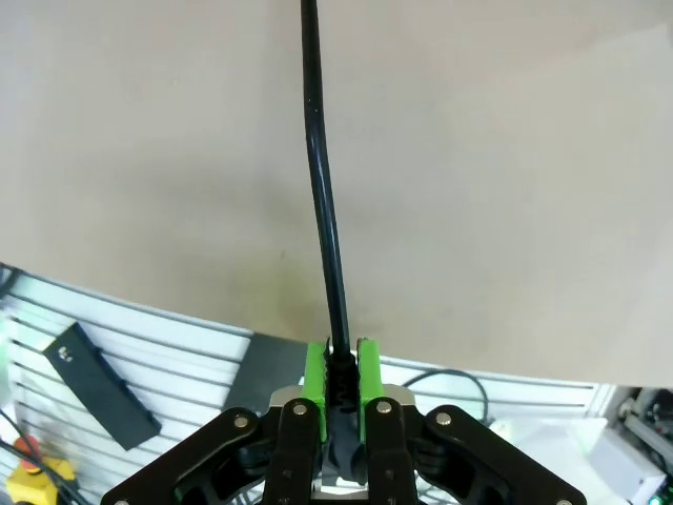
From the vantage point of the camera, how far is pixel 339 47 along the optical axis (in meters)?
0.175

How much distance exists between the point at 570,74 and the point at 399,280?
0.176m

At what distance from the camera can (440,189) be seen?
0.651 ft

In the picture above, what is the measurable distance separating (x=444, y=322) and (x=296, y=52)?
170 millimetres

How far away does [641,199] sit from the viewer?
22.0 cm

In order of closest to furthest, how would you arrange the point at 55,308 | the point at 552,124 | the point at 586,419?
the point at 552,124
the point at 55,308
the point at 586,419

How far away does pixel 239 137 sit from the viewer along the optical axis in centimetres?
17.9

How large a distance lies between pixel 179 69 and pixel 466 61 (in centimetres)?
15.4

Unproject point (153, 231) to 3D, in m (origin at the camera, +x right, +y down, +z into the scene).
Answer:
(-0.096, -0.015, 0.182)

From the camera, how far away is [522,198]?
20.6cm

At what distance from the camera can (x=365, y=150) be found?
18.9cm

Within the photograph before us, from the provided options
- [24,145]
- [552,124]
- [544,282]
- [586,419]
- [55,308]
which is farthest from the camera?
[586,419]

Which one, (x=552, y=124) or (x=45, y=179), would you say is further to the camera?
(x=552, y=124)

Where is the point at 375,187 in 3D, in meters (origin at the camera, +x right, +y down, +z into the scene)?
(0.020, -0.038, 0.194)

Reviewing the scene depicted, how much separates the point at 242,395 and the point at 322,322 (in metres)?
0.199

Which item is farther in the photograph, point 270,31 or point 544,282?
point 544,282

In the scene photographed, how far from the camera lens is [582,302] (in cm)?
22.9

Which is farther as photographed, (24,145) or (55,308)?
(55,308)

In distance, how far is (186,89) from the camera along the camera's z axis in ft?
0.556

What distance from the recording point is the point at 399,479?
0.076 meters

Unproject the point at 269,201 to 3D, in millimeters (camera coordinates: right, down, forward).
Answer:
(-34, -30, 188)

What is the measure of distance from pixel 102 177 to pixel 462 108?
19.7cm

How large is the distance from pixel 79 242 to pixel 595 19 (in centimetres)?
36.4
